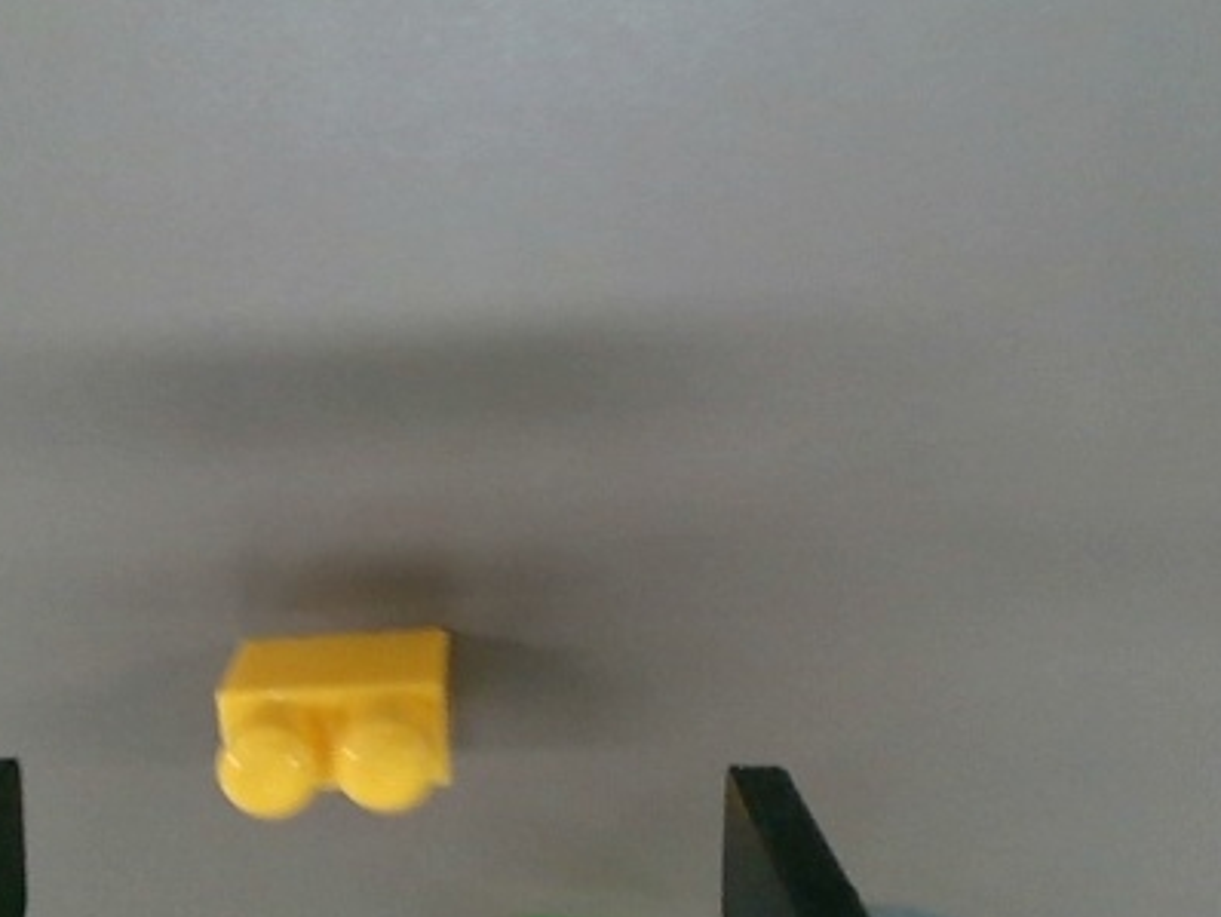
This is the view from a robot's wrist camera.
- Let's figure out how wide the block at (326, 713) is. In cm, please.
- Roughly 6.1 centimeters.
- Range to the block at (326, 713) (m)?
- I'd estimate 0.322 meters.
